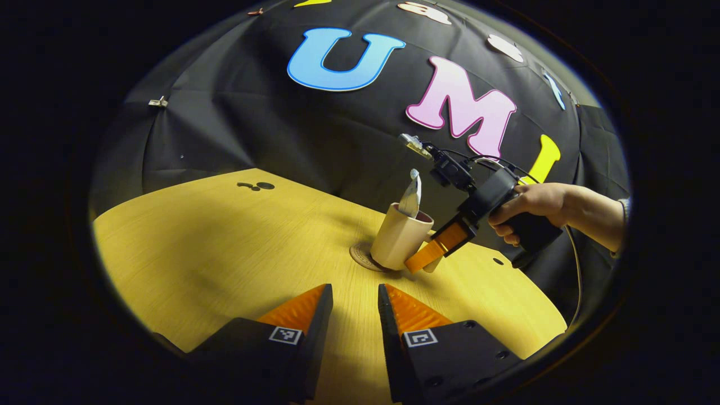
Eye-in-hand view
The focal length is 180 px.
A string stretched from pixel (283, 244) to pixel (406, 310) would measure 22.0 centimetres.
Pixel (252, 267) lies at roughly 18.5 centimetres from the camera.
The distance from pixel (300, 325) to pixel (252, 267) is 14.8 centimetres.
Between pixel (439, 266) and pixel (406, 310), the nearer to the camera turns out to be pixel (406, 310).
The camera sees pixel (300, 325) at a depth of 7.7 centimetres.
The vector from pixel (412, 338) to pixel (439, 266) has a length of 34.4 centimetres.
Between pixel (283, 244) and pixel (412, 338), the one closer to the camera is pixel (412, 338).
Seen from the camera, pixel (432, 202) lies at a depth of 56.6 centimetres.
